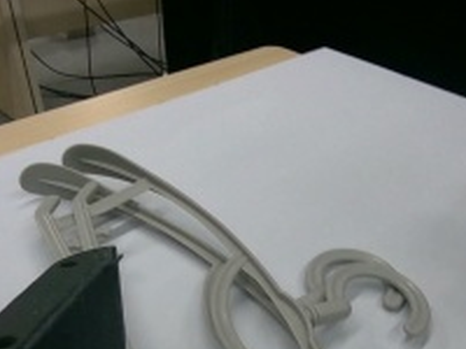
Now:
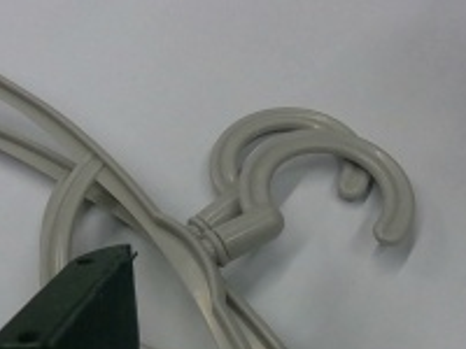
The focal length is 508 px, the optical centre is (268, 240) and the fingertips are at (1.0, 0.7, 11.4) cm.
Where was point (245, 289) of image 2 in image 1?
[324, 345]
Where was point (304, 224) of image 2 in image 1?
[360, 318]
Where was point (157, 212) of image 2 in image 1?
[279, 290]
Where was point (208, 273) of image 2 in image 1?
[307, 326]
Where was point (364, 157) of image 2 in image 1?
[401, 284]
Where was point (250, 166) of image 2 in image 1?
[332, 277]
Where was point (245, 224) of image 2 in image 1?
[329, 307]
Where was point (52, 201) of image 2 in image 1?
[211, 276]
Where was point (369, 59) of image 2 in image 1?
[410, 230]
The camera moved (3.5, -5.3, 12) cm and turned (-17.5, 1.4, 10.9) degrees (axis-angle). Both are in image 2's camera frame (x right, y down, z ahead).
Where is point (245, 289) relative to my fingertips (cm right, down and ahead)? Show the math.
Same point in image 1: (324, 345)
Lens distortion: small
Without the rotation = (324, 345) rotated by (17.5, -1.4, -10.9) degrees = (315, 178)
Shift in y = 178 - 289 = -111 px
Pixels from centre = 178 - 240 = -62 px
Depth = (focal length * move down - pixels from centre * move ahead) / shift = (508 * (-5.3) - (-62) * 12) / (-111) = (-2692.4 - (-744)) / (-111) = -1948.4 / (-111) = 17.6 cm
Right of the camera = (x - centre x) * depth / focal length = (245 - 268) * 17.6 / 508 = -0.8 cm
Down from the camera = (y - centre y) * depth / focal length = (289 - 240) * 17.6 / 508 = 1.7 cm
From the fingertips = (right, down, depth) - fingertips = (-0.8, 1.7, 17.6) - (1.0, 0.7, 11.4) = (-1.8, 1.0, 6.2) cm
Between the fingers? no
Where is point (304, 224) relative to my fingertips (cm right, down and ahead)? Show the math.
Same point in image 1: (360, 318)
Lens distortion: small
Without the rotation = (360, 318) rotated by (17.5, -1.4, -10.9) degrees = (346, 145)
Shift in y = 145 - 224 = -79 px
Pixels from centre = 145 - 240 = -95 px
Depth = (focal length * move down - pixels from centre * move ahead) / shift = (508 * (-5.3) - (-95) * 12) / (-79) = (-2692.4 - (-1140)) / (-79) = -1552.4 / (-79) = 19.7 cm
Right of the camera = (x - centre x) * depth / focal length = (304 - 268) * 19.7 / 508 = 1.4 cm
Down from the camera = (y - centre y) * depth / focal length = (224 - 240) * 19.7 / 508 = -0.6 cm
From the fingertips = (right, down, depth) - fingertips = (1.4, -0.6, 19.7) - (1.0, 0.7, 11.4) = (0.4, -1.3, 8.3) cm
Between the fingers? no
